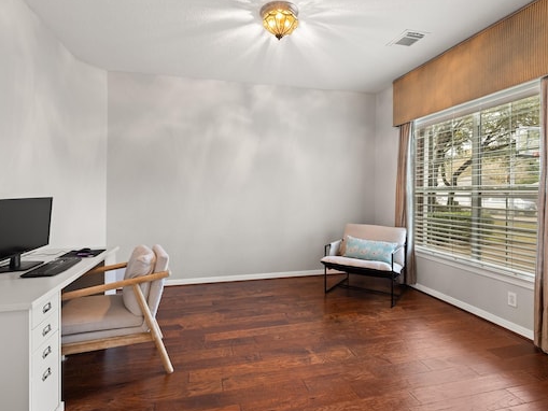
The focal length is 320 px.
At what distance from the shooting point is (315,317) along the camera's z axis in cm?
319

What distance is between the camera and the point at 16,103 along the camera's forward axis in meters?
2.39

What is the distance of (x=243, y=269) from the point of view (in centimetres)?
445

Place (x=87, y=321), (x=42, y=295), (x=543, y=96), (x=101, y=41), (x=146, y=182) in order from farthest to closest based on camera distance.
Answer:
(x=146, y=182), (x=101, y=41), (x=543, y=96), (x=87, y=321), (x=42, y=295)

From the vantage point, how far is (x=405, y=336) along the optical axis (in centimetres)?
281

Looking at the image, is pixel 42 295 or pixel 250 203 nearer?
pixel 42 295

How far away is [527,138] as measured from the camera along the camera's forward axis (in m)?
2.78

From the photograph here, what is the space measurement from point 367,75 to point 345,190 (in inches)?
63.2

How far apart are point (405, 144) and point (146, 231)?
3517mm

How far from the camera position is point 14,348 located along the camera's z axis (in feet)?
4.80

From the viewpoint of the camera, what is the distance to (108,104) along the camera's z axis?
3.95 metres

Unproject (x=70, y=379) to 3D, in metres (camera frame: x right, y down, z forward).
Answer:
(-1.35, 1.15, 2.15)

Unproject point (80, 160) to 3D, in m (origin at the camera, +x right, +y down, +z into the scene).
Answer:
(-2.12, -0.49, 3.50)

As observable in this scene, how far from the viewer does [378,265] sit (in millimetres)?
3594

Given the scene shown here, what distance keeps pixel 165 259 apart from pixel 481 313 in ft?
9.88

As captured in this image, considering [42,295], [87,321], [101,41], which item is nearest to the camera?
[42,295]

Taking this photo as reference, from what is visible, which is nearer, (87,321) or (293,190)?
(87,321)

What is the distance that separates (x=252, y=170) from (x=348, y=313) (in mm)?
2198

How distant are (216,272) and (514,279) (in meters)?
3.26

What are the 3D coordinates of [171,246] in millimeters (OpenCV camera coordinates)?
(-1337, 538, 4213)

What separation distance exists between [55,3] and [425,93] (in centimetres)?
370

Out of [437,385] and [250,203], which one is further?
[250,203]

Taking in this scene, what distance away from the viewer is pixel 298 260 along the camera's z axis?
4.64m
